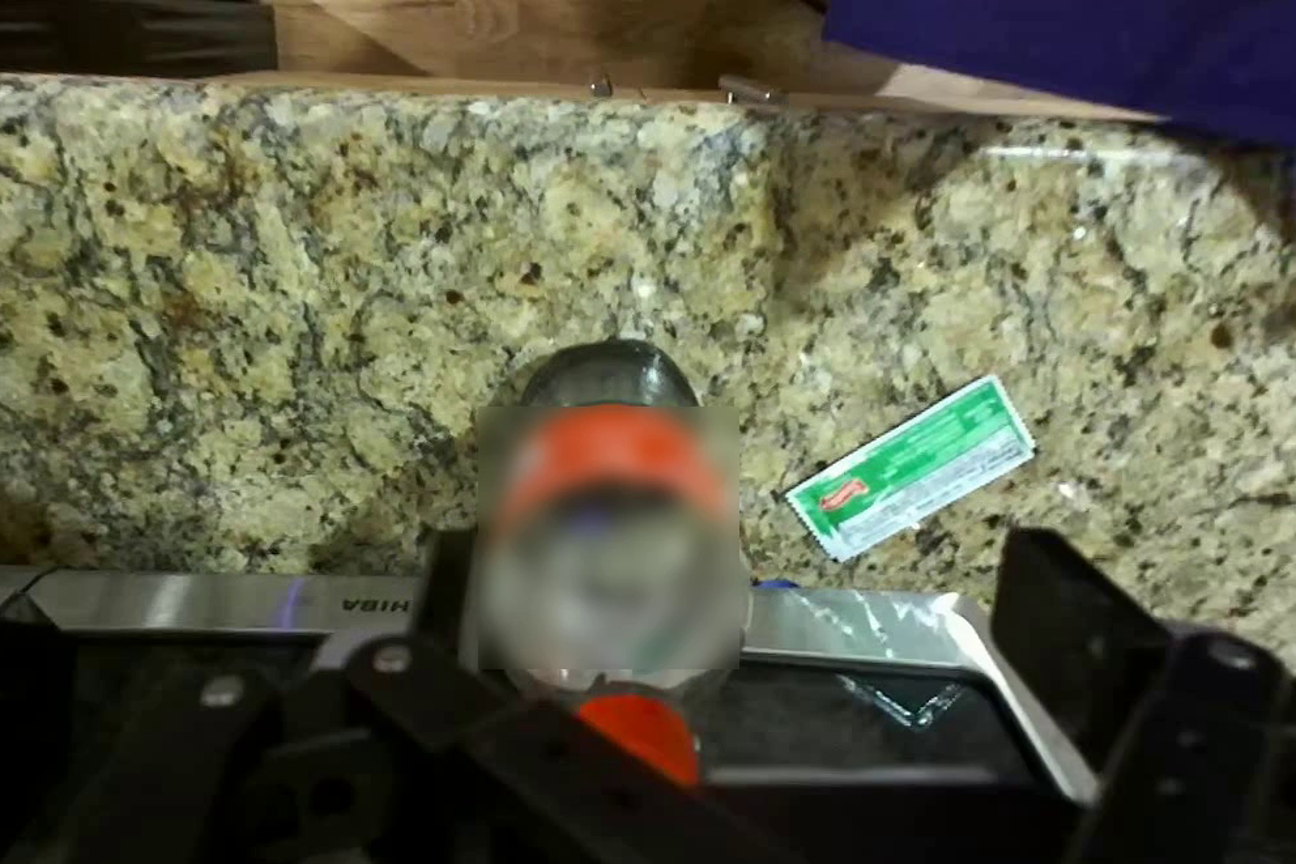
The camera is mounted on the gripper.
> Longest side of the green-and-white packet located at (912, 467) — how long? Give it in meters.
0.096 m
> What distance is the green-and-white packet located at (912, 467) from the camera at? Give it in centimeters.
39.9 cm
